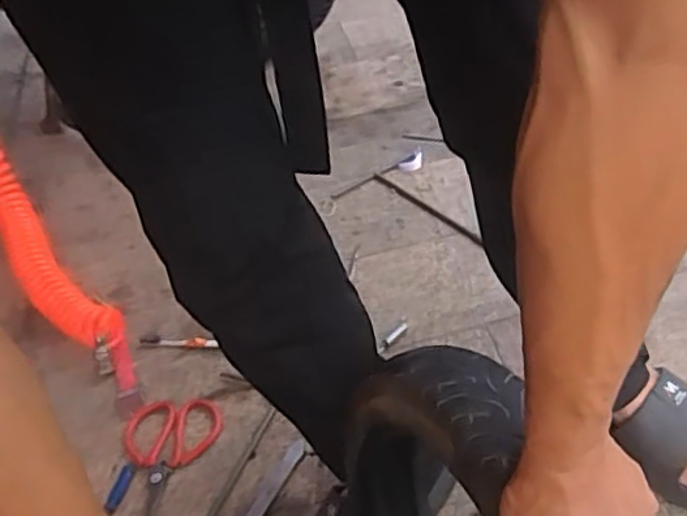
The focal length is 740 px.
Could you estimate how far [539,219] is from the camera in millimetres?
296

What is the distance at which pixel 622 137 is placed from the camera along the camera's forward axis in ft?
0.850

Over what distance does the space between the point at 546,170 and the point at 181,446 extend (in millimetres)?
714

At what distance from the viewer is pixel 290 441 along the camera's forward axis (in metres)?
0.878

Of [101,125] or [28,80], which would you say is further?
[28,80]

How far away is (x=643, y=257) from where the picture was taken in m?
0.281

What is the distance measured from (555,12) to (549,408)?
0.583 ft

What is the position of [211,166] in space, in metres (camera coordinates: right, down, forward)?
(-0.085, -0.059, 0.562)

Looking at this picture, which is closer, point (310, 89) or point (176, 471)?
point (310, 89)

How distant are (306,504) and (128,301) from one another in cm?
41.2

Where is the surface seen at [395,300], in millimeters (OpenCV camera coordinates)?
(78, 63, 1050)

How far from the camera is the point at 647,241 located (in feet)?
0.904

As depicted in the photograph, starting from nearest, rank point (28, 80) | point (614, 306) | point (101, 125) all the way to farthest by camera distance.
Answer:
1. point (614, 306)
2. point (101, 125)
3. point (28, 80)

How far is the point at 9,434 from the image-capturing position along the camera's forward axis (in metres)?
0.326

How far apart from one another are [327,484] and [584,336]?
0.580 metres

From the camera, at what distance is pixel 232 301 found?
1.902ft

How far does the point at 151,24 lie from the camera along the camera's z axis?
1.752 feet

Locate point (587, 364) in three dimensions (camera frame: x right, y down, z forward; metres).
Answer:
(0.110, 0.048, 0.318)

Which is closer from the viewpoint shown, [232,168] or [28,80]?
[232,168]

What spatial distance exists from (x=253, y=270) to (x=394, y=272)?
532 mm

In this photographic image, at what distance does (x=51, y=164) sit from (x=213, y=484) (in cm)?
72.8

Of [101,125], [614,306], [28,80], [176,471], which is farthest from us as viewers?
[28,80]

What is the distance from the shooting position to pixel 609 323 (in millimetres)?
306
